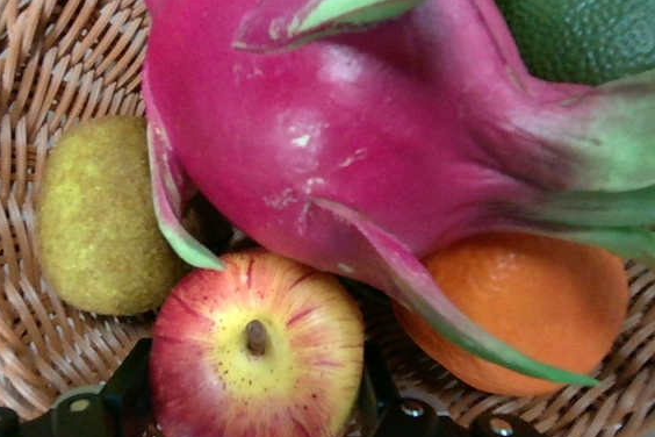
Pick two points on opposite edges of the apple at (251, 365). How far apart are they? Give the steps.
True span ≈ 6.2 cm
Opposite edges: (153, 336), (356, 397)
Span in pixels = √((356 - 153)² + (397 - 336)²) = 212 px
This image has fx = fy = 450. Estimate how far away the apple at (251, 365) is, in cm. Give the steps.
Distance from the camera = focal length · true span / span in pixels = 450 · 6.2 / 212 = 13.2 cm
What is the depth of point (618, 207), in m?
0.10
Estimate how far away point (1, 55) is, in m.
0.14
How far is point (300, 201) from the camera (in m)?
0.10
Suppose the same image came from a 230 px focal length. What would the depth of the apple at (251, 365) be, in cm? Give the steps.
Distance from the camera = focal length · true span / span in pixels = 230 · 6.2 / 212 = 6.7 cm
